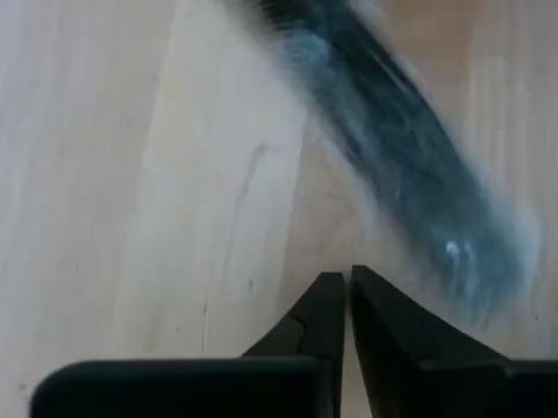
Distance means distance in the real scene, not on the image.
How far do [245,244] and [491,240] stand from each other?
6.9 cm

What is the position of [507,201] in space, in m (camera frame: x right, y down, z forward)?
(0.065, -0.002, 0.101)

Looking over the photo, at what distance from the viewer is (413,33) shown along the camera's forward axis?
0.107m

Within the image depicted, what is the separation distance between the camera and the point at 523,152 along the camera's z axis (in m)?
0.102

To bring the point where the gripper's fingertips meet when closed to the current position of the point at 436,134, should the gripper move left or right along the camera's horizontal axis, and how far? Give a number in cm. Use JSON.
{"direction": "right", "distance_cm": 2.6}

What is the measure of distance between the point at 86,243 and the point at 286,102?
0.069 meters

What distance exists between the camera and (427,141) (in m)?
0.104

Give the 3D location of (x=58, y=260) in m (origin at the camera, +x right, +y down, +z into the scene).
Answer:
(-0.061, 0.015, 0.110)

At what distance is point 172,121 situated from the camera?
0.361 feet

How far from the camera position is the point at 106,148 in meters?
0.111

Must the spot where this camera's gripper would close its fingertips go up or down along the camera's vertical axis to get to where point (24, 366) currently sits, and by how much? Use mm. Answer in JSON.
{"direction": "down", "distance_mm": 23}

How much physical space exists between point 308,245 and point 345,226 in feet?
0.038

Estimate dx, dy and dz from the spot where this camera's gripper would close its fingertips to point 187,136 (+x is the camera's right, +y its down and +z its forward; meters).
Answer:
(-0.045, -0.041, 0.001)

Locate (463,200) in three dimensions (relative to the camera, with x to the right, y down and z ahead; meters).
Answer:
(0.052, -0.002, 0.102)

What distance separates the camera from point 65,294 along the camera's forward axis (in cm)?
10.9

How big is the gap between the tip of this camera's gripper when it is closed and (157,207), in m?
0.057

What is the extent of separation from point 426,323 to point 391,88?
0.067 metres

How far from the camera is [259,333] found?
0.340ft

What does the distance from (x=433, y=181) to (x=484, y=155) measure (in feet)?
0.056

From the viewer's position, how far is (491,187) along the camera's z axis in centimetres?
10.2

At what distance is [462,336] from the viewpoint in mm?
63
